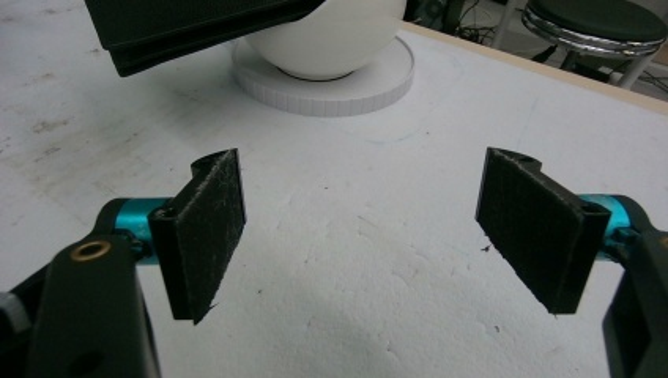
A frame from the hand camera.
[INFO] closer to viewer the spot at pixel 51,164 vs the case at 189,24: The case at 189,24.
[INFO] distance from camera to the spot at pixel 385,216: 20.4 centimetres.
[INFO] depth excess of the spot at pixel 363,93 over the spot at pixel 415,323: 11.1 centimetres.
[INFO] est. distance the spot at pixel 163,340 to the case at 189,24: 16.2 centimetres.
